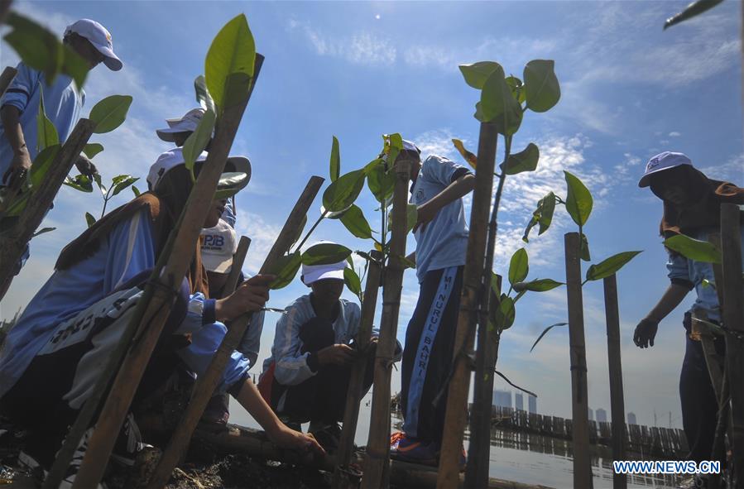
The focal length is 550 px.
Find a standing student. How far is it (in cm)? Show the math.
Pixel: (433, 303)
Edges: (418, 462), (443, 159)
Size in the image = sqrt((443 - 418)^2 + (462 - 159)^2) = 304 px
Actual size ≈ 120.3 cm
Distance = focal length * actual size / size in the image = 550 * 120.3 / 304 = 217.6 cm
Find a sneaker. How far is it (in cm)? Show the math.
Pixel: (412, 450)
Edges: (390, 441), (438, 459)
Size in the image = sqrt((438 - 390)^2 + (459 - 441)^2) = 51 px
Actual size ≈ 18.9 cm
Distance = focal length * actual size / size in the image = 550 * 18.9 / 51 = 203.8 cm
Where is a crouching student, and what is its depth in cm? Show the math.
Pixel: (316, 356)
Edges: (309, 432), (328, 265)
Size in the image = sqrt((328 - 309)^2 + (432 - 265)^2) = 168 px
Actual size ≈ 74.8 cm
Distance = focal length * actual size / size in the image = 550 * 74.8 / 168 = 244.9 cm
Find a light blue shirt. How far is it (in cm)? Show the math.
Pixel: (446, 222)
Edges: (438, 157), (439, 268)
Size in the image = sqrt((439 - 438)^2 + (268 - 157)^2) = 111 px
Actual size ≈ 47.3 cm
Distance = focal length * actual size / size in the image = 550 * 47.3 / 111 = 234.4 cm
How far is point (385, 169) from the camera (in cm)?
171.0
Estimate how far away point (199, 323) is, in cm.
155.0
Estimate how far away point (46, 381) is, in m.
1.43
